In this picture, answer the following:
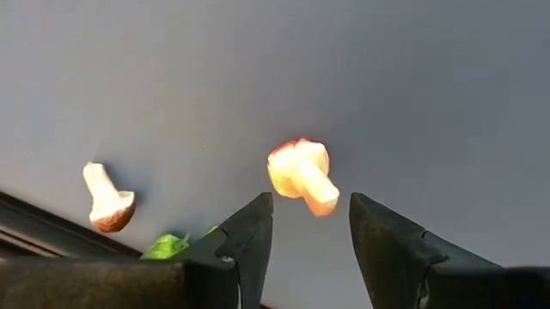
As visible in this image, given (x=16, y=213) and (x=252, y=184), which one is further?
(x=16, y=213)

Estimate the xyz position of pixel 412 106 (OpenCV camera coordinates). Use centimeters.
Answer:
(5.4, -2.0, 11.0)

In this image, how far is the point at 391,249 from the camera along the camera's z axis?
7.1cm

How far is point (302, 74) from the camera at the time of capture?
0.360 ft

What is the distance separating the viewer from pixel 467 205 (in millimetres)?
133

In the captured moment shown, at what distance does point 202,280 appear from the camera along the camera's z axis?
0.055m

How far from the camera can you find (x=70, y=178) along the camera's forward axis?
0.167m

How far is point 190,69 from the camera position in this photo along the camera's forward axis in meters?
0.116

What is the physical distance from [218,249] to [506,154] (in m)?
0.123

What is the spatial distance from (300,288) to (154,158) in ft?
0.438

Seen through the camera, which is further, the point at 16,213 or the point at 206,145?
the point at 16,213

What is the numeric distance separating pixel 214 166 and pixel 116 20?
7.5 cm

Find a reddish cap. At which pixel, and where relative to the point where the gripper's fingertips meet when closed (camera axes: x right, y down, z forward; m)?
(300, 174), offset (-0.001, -0.012, 0.005)

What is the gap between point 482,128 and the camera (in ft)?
0.362

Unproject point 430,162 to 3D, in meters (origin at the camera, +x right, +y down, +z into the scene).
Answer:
(0.068, 0.002, 0.123)

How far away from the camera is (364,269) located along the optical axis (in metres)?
0.089

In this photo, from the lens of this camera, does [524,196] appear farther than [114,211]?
No

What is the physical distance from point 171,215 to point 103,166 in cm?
4.8
